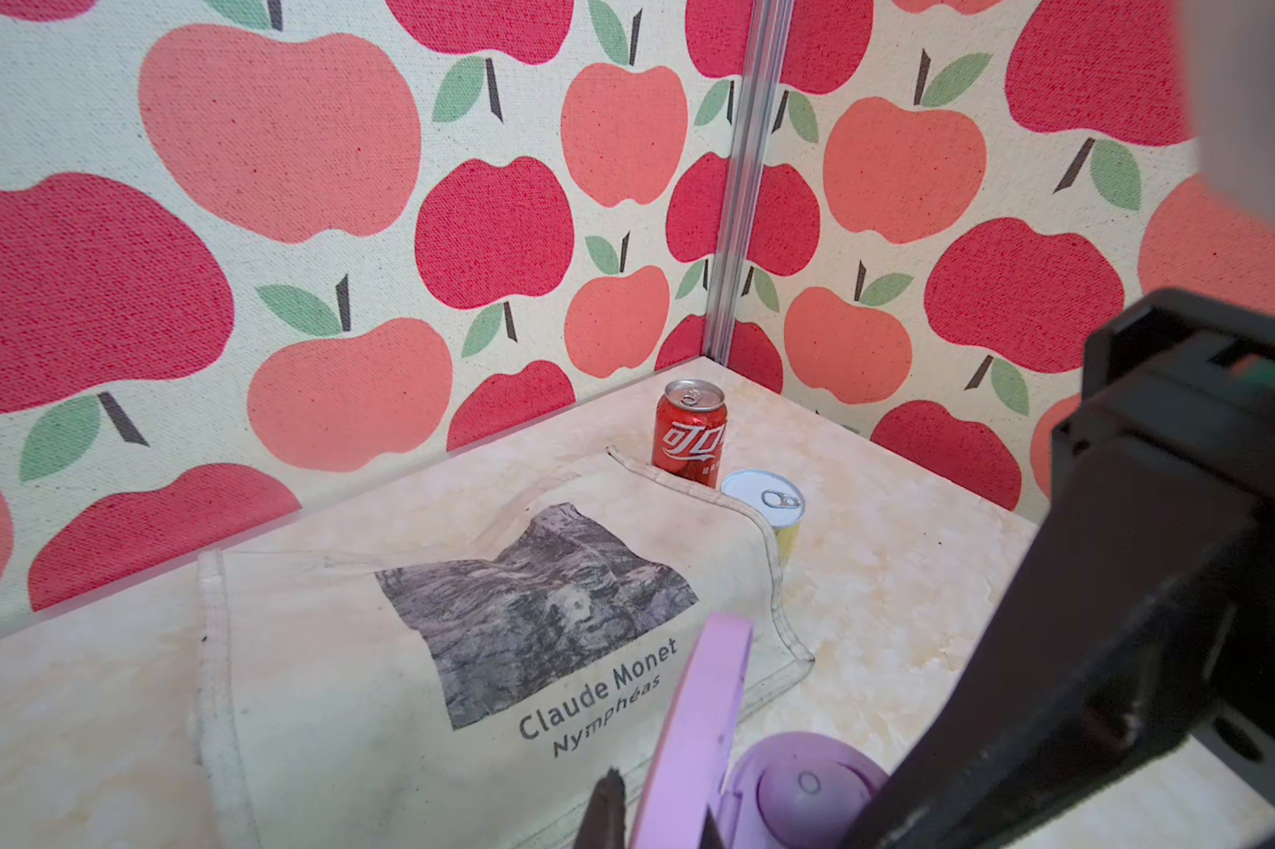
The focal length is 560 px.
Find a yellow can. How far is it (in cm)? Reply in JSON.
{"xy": [765, 490], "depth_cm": 49.0}
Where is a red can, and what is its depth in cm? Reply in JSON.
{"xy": [687, 435], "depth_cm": 48.6}
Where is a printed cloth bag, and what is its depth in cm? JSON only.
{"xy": [429, 690], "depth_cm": 28.1}
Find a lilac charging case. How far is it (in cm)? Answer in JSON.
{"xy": [798, 789], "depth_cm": 10.3}
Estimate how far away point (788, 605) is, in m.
0.472
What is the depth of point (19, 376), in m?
0.365
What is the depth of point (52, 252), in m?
0.354
